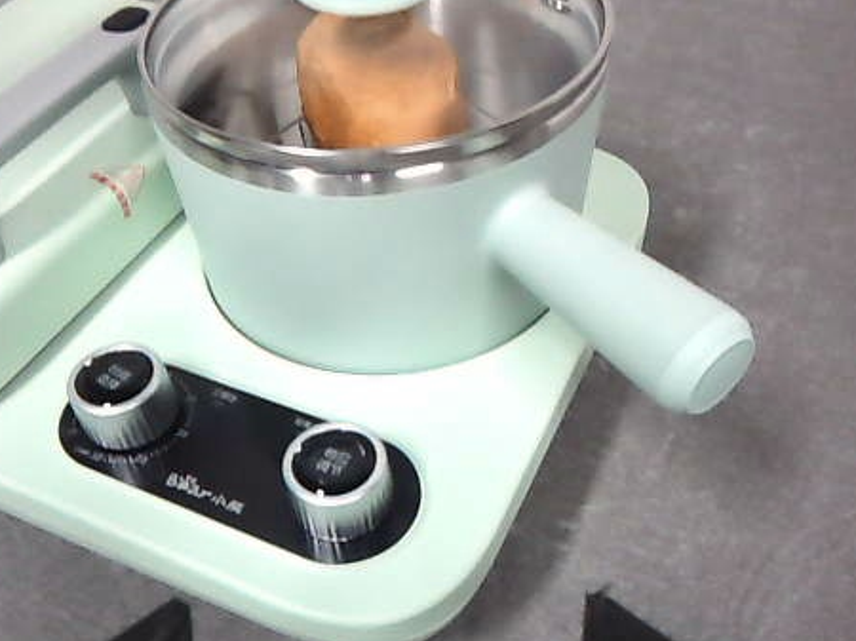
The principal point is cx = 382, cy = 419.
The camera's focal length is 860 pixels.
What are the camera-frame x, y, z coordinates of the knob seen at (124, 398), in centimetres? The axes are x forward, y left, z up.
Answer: (28.6, 8.6, 0.7)
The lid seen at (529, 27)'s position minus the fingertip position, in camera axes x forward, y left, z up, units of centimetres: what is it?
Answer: (19.3, -5.3, 17.4)
